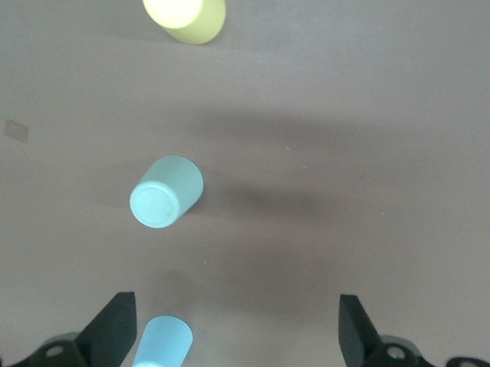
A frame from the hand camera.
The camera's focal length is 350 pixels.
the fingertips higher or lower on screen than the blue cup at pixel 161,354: higher
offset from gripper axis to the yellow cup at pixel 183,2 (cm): left 6.2; up 20.2
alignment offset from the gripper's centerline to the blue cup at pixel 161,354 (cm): left 12.7; down 21.7
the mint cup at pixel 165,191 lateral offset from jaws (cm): left 9.4
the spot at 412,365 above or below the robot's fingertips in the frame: below
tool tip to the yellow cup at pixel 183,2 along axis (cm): 17.6
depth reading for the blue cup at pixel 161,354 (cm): 46.8
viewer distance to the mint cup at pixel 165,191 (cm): 37.1
